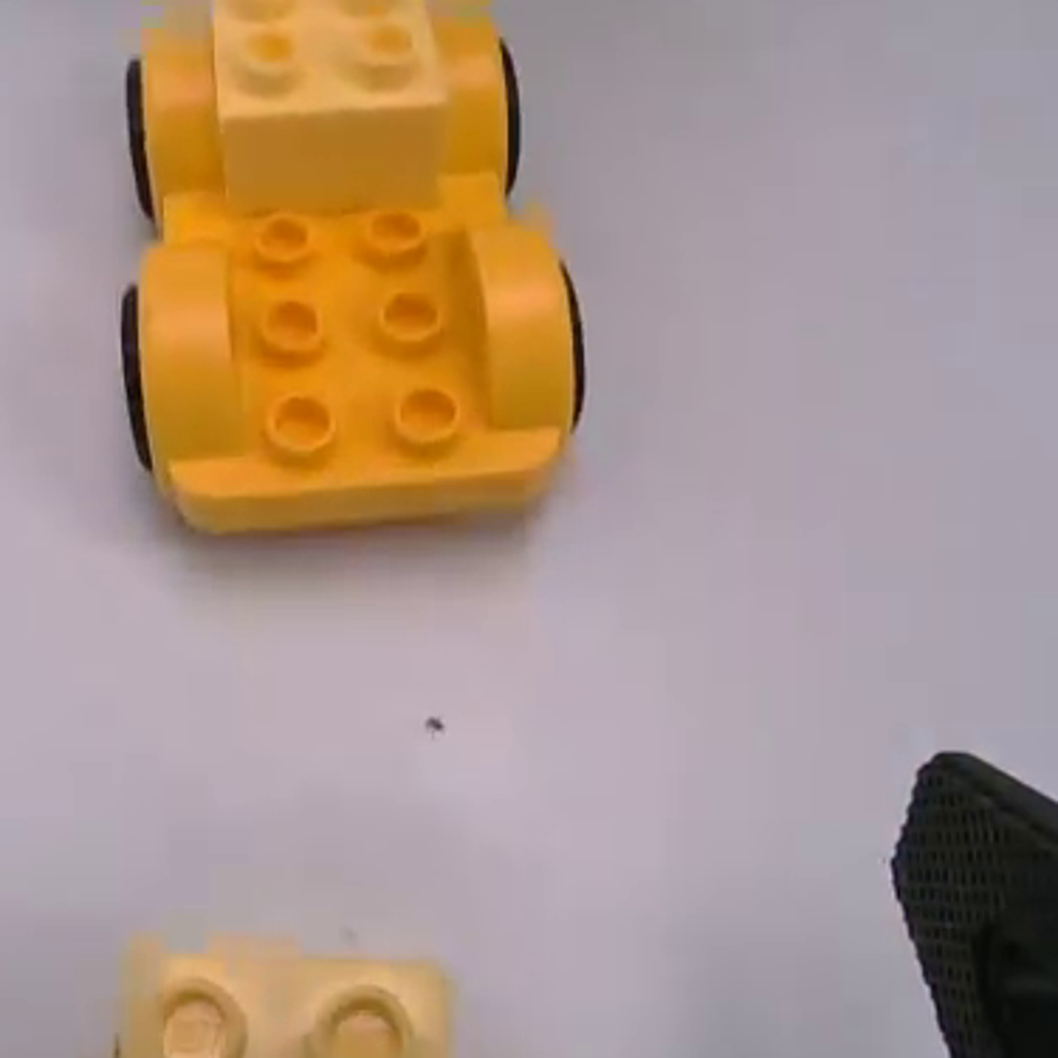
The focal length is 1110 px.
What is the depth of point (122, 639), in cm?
14.7
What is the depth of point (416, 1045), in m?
0.106
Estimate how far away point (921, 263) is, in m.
0.187
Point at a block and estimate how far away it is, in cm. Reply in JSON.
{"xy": [235, 1017], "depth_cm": 10.5}
